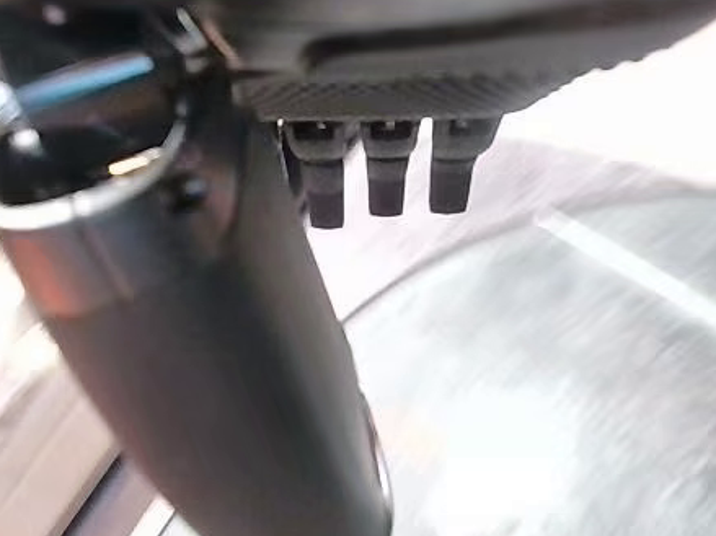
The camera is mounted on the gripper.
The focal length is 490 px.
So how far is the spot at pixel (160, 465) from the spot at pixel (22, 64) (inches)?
1.8 inches.
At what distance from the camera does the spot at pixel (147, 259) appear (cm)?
4.6 centimeters.
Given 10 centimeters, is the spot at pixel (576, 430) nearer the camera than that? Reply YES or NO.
NO.
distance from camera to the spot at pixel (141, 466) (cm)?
6.2 centimeters.
